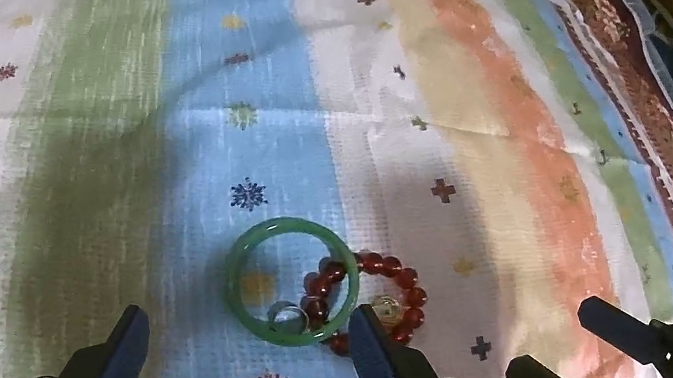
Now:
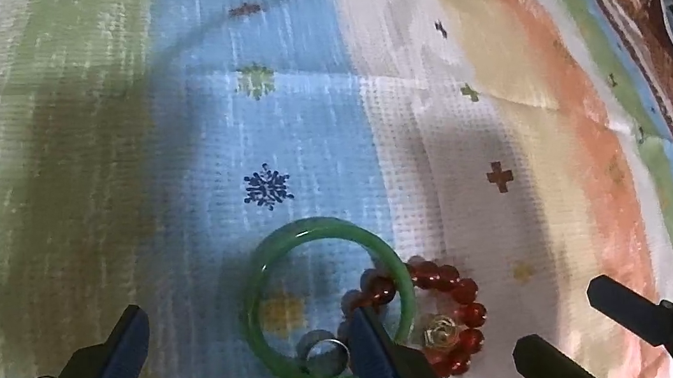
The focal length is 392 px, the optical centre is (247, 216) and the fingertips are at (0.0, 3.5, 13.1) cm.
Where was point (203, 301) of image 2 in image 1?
[196, 276]
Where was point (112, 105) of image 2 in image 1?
[132, 130]
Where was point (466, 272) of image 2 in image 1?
[408, 262]
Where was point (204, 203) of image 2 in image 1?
[200, 205]
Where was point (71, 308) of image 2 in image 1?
[98, 276]
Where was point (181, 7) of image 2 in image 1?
[186, 56]
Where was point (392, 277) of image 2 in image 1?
[343, 263]
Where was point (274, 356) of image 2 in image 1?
[249, 318]
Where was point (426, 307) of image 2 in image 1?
[373, 289]
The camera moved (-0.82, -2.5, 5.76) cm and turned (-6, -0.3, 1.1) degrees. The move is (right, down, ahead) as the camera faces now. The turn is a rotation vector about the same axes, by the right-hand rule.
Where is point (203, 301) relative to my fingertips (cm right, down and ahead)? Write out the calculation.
Same point in image 1: (196, 276)
Lens distortion: small
Without the rotation = (196, 276) rotated by (6, 0.3, -1.1) degrees = (199, 235)
Shift in y = 235 - 301 = -66 px
Pixels from centre = 235 - 216 = 19 px
Depth = (focal length · move down - pixels from centre · move ahead) / shift = (392 · (-2.5) - 19 · 5.76) / (-66) = (-980 - 109.44) / (-66) = -1089.44 / (-66) = 16.5 cm
Right of the camera = (x - centre x) · depth / focal length = (203 - 247) · 16.5 / 392 = -1.9 cm
Down from the camera = (y - centre y) · depth / focal length = (301 - 216) · 16.5 / 392 = 3.6 cm
From the fingertips = (right, down, depth) - fingertips = (-1.9, 3.6, 16.5) - (0.0, 3.5, 13.1) = (-1.9, 0.1, 3.4) cm
Would the fingertips close on that exact spot? no
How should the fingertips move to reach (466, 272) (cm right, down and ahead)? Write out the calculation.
Same point in image 1: (408, 262)
Lens distortion: too large to triangulate
Depth ≈ 17.9 cm
Right of the camera ≈ 11.3 cm
Down from the camera ≈ 2.9 cm
From the fingertips = (right, down, depth) - fingertips = (11.3, 2.9, 17.9) - (0.0, 3.5, 13.1) = (11.3, -0.6, 4.8) cm
Would the fingertips close on that exact spot? no
